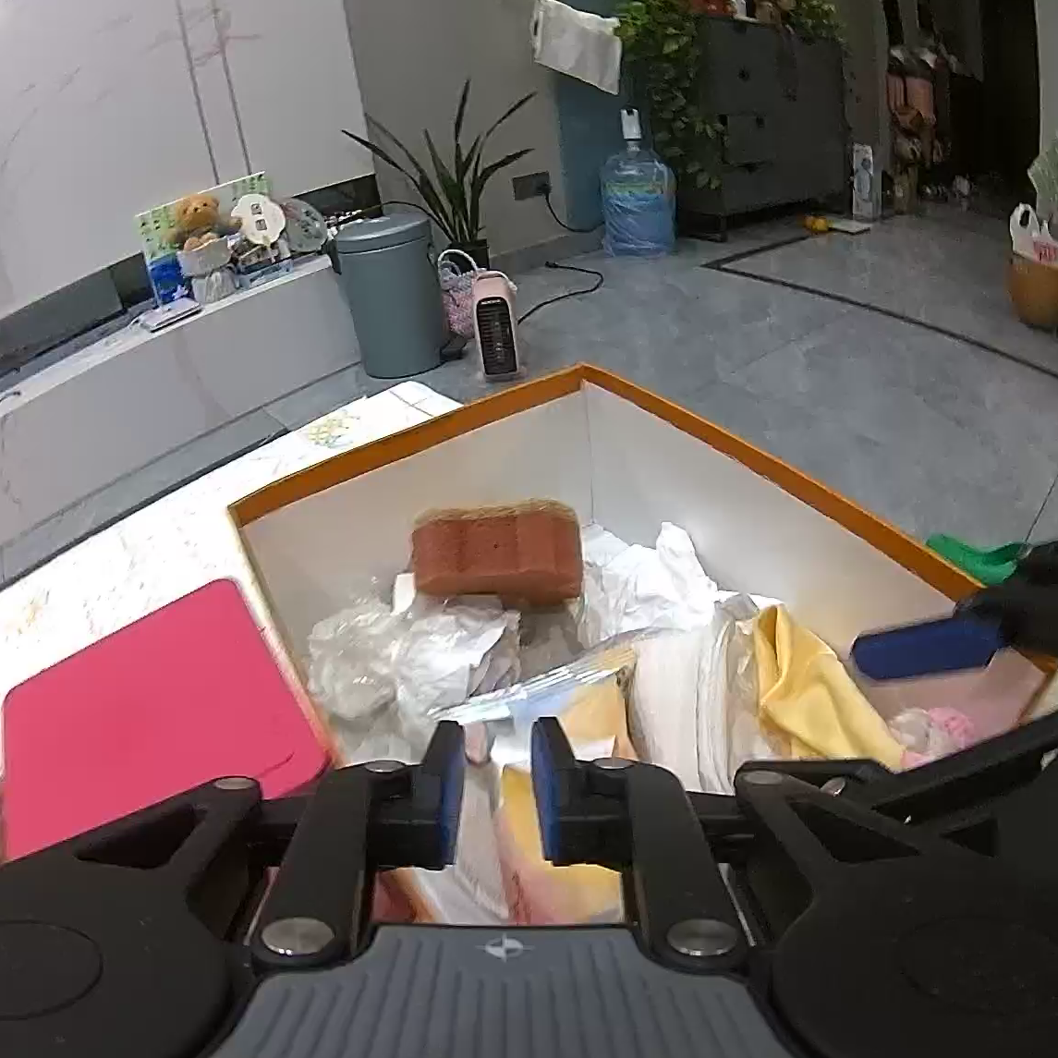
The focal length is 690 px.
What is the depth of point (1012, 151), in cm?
321.1
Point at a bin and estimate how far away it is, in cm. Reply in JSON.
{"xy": [390, 290], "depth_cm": 153.1}
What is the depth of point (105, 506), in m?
1.427
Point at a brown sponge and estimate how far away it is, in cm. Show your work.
Position in the image: (495, 554)
Edges: (410, 562), (581, 551)
Size in the image = √((581 - 410)² + (562 - 551)²) = 171 px
Actual size ≈ 7.0 cm
Depth = focal length × actual size / size in the image = 690 × 7.0 / 171 = 28.2 cm
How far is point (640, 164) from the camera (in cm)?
208.4
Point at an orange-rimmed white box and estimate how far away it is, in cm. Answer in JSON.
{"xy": [687, 434], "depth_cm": 31.2}
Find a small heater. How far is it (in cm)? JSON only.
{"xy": [498, 328], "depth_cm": 145.4}
